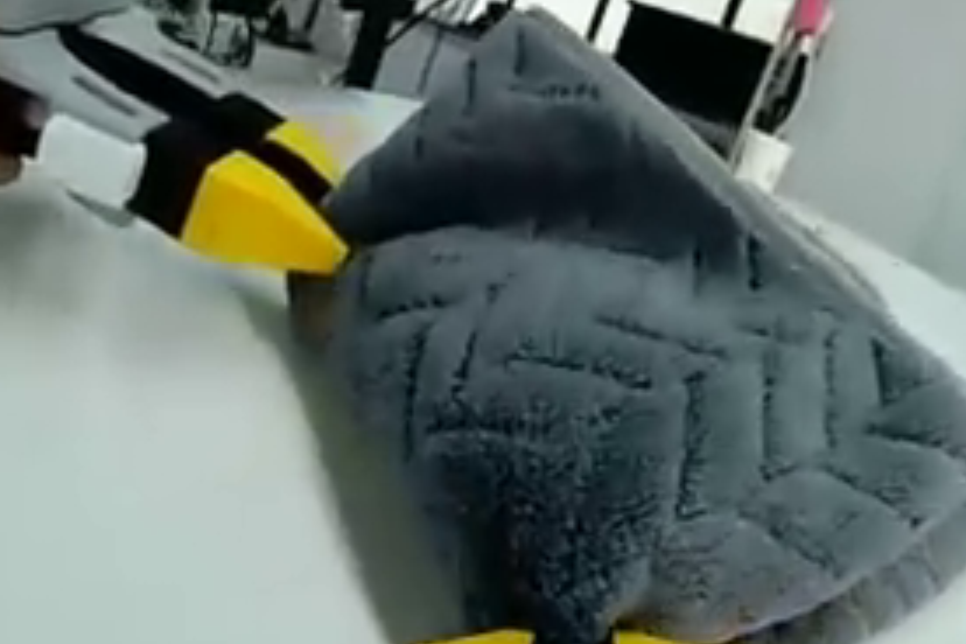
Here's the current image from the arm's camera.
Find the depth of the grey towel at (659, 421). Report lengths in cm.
13.1 cm, roughly.
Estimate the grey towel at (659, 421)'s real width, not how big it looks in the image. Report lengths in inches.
3.7 in
